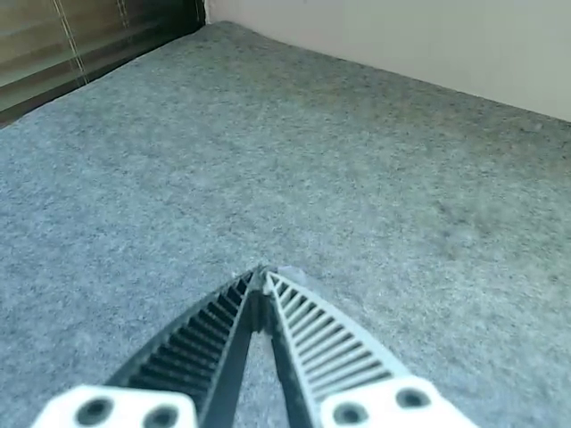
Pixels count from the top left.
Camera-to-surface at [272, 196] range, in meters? 0.332 metres
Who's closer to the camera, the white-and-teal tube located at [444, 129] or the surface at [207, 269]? I'd need a view that shows the white-and-teal tube, and this one doesn't.
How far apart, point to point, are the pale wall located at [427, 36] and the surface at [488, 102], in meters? 0.095 metres
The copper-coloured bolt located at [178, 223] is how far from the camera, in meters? There isn't a copper-coloured bolt in this view.
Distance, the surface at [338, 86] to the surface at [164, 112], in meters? 0.191 metres
